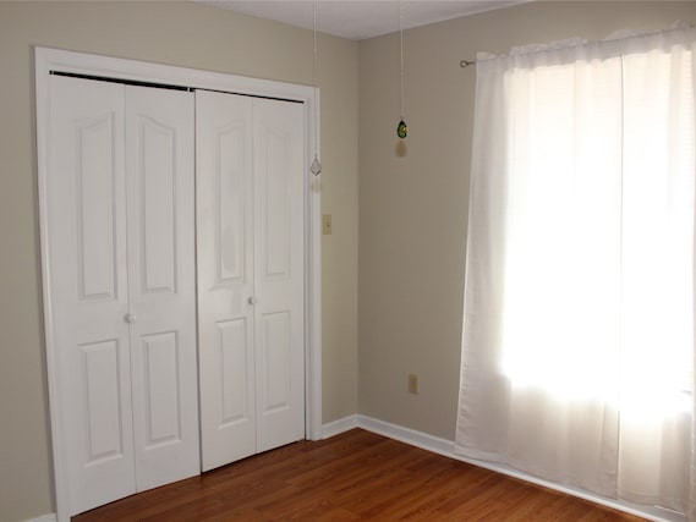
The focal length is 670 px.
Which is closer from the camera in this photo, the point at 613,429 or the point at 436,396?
the point at 613,429

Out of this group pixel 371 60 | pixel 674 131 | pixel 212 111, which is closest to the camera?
pixel 674 131

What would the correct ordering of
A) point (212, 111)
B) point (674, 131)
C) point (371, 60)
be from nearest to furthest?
point (674, 131) < point (212, 111) < point (371, 60)

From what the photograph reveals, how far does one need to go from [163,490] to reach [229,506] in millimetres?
390

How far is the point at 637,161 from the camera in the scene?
2986 millimetres

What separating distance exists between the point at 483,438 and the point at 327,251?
55.9 inches

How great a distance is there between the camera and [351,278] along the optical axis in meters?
4.30

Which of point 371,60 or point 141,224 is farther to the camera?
point 371,60

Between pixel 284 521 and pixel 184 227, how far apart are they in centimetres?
152

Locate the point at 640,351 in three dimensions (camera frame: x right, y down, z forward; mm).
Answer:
(1306, 405, 3031)

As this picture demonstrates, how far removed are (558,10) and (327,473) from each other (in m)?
2.64

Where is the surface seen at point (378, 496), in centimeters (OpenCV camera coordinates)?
(15, 118, 335)

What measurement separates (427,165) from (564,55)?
0.98m

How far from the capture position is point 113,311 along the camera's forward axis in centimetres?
319

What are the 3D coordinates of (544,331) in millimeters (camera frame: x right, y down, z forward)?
(977, 352, 3355)

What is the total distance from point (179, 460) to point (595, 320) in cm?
220

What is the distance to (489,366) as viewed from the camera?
11.8 ft

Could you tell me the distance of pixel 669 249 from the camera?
2920 millimetres

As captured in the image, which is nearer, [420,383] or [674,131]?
[674,131]

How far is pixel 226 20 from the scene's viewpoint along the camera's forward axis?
3526 mm

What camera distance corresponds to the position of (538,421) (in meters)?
3.41

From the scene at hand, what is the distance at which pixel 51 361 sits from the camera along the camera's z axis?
2933mm

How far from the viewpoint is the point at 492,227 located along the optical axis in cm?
351
